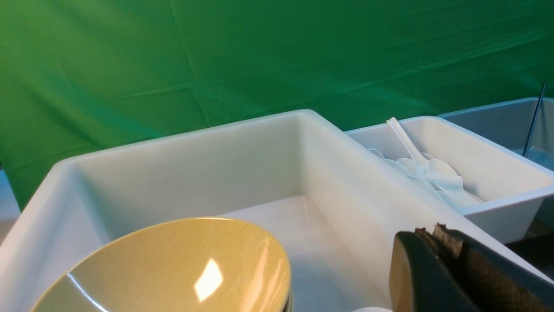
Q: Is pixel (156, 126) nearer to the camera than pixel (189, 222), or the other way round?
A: pixel (189, 222)
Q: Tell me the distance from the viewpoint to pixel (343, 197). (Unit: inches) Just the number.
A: 20.7
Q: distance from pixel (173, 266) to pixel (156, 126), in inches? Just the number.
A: 10.3
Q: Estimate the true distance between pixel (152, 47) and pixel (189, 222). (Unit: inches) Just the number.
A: 10.8
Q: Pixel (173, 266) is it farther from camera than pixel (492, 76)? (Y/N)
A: N
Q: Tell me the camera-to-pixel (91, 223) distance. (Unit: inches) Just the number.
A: 21.9
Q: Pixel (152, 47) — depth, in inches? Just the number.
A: 22.0
